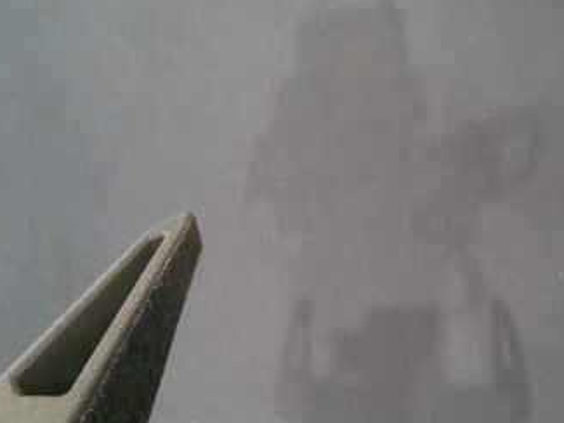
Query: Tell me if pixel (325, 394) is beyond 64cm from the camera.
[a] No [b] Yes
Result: a
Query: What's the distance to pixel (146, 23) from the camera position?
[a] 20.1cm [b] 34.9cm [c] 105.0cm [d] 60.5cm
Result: b
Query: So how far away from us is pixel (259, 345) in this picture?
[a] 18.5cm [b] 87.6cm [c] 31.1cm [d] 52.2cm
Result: c
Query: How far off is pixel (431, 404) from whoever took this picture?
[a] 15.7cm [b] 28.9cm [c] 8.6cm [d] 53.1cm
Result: b
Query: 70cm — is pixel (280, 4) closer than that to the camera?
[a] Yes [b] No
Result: a
